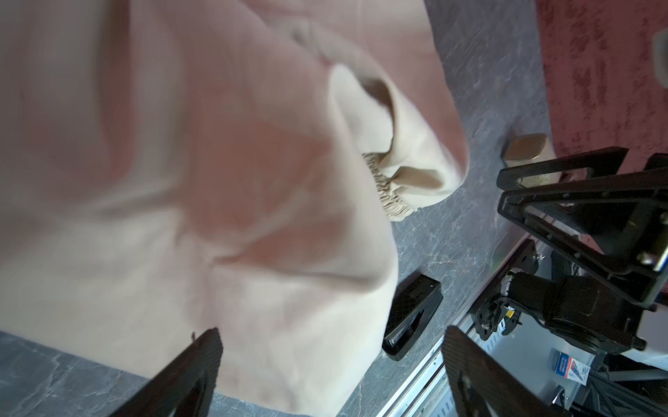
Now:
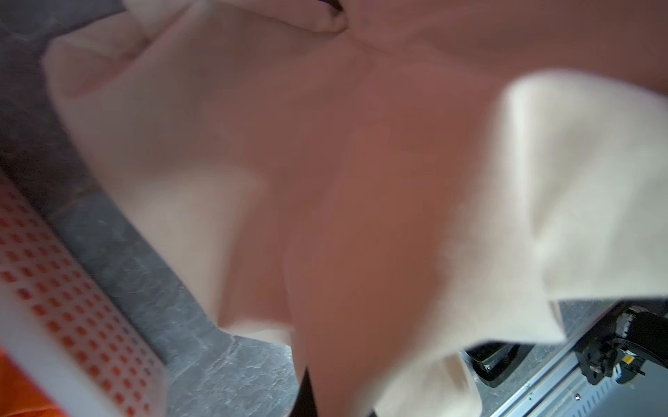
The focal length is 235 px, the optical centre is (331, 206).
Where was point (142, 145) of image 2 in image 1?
out of view
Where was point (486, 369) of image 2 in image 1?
[391, 344]
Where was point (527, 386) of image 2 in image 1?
[432, 352]
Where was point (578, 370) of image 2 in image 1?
[473, 329]
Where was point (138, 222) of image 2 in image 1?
out of view
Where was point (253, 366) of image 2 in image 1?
[95, 392]
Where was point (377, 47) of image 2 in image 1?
out of view
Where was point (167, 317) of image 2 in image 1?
out of view
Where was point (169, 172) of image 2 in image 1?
out of view
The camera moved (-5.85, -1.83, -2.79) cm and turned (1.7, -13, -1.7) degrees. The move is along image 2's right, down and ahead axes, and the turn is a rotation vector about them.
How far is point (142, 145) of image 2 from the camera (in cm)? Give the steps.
In image 1: out of view, so can't triangulate
Estimated depth: about 18.6 cm
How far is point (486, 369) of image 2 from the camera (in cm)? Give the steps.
In image 1: (391, 344)
Lens distortion: small, but non-square pixels can throw off triangulation
Estimated depth: about 28.1 cm
